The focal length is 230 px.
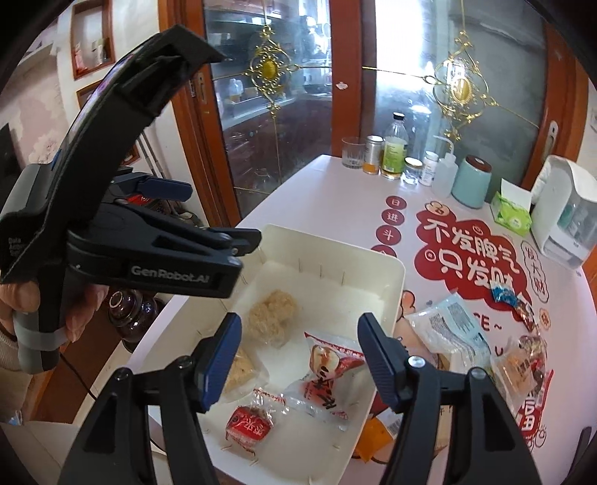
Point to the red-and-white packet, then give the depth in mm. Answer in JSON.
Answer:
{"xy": [328, 362], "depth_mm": 223}

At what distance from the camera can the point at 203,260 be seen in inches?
3.61

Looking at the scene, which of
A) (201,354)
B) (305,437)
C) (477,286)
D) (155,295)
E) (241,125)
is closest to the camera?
(201,354)

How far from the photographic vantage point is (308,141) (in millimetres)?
781

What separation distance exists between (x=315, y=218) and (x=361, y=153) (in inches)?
11.73

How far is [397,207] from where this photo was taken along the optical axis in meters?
0.513

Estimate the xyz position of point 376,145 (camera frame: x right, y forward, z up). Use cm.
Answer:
(21.8, 56.5, 31.6)

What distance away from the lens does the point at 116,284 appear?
0.065 metres

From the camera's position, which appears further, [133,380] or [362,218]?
[362,218]

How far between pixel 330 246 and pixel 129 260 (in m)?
0.279

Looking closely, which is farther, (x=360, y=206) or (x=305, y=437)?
(x=360, y=206)

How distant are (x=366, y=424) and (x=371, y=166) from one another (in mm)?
634

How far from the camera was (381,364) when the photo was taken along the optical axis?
82 mm

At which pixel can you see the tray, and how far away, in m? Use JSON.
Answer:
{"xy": [335, 254], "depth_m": 0.329}

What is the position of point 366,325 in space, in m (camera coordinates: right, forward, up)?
(0.033, 0.105, -0.034)

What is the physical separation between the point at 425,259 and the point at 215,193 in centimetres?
113.2

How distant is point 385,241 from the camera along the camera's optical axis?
1.424 ft

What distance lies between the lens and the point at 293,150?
83.7cm

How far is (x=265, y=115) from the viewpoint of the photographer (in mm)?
770
